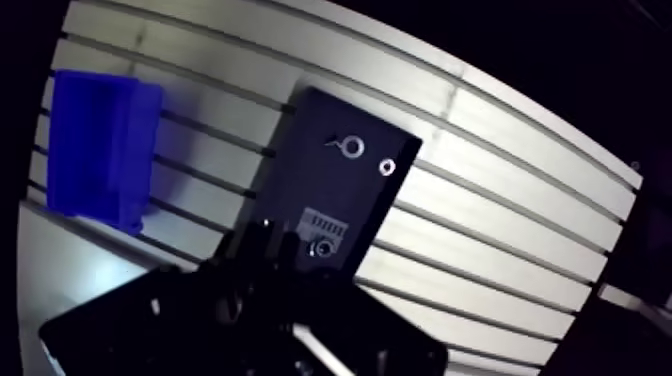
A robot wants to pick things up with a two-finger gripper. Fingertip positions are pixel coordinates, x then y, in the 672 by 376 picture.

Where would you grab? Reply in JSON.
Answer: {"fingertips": [[115, 157], [159, 163]]}

